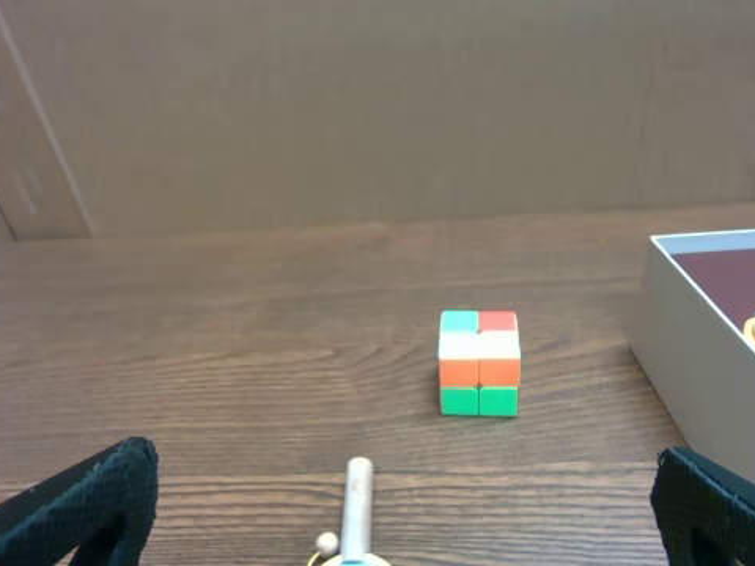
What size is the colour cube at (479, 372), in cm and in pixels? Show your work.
Physical size ≈ 6.7 cm
Opposite edges: (479, 312), (479, 415)
Apparent size = 415 − 312 = 103 px
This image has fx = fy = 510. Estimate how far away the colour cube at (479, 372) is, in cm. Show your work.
Depth = focal length × physical size ÷ apparent size = 510 × 6.7 ÷ 103 = 33.2 cm
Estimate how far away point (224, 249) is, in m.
0.579
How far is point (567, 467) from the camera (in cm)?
29.1
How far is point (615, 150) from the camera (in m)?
0.560
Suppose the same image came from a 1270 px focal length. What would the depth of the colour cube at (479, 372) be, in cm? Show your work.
Depth = focal length × physical size ÷ apparent size = 1270 × 6.7 ÷ 103 = 82.6 cm
